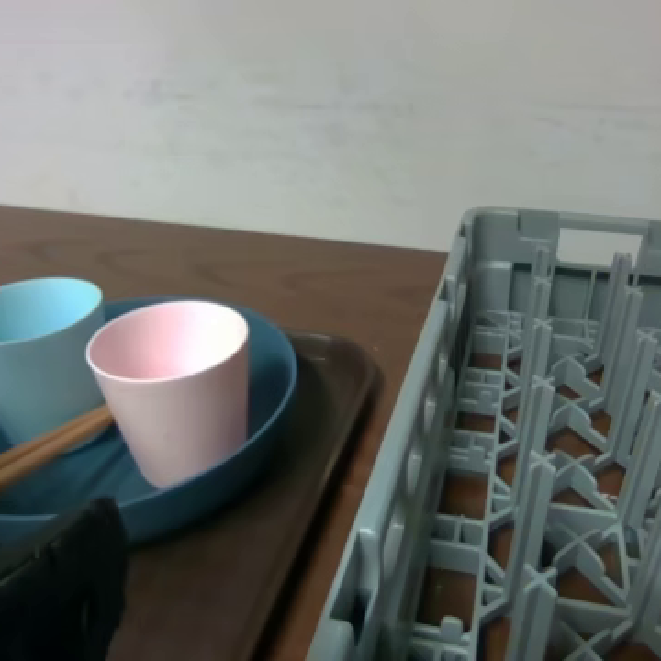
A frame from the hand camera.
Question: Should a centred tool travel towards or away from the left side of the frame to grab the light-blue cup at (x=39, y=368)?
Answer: towards

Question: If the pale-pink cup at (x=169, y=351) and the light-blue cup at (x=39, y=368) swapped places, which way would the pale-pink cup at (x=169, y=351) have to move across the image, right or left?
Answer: left

